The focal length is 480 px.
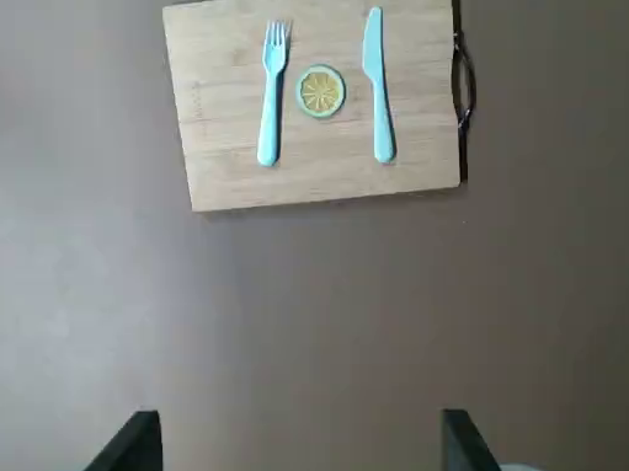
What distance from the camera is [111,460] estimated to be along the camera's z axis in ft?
0.364

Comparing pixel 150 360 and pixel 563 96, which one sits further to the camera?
pixel 150 360

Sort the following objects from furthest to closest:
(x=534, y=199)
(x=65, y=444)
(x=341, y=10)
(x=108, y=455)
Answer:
(x=65, y=444)
(x=534, y=199)
(x=341, y=10)
(x=108, y=455)

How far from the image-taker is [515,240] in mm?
588

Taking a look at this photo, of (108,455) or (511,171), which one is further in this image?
(511,171)

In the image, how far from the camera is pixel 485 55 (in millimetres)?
551

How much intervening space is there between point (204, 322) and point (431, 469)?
0.377m

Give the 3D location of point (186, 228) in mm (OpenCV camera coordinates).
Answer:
(-162, -9, 613)

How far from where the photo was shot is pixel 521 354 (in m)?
0.615

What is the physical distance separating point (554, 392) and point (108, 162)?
65.4cm

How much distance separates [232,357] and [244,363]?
1.9 cm

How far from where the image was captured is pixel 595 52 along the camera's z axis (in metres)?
0.542

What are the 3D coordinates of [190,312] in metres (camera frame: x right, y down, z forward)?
(-0.164, 0.103, 0.634)

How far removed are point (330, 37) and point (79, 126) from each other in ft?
1.068

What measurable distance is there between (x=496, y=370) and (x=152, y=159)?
52.3 cm

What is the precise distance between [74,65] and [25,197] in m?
0.179

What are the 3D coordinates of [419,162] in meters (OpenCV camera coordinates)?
(0.125, -0.086, 0.565)

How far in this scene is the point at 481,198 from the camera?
581 mm

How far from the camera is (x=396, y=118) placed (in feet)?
1.824

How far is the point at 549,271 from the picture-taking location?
0.592 m

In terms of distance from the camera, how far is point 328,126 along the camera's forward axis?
1.836 feet

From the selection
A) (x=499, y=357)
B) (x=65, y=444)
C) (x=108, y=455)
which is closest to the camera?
(x=108, y=455)
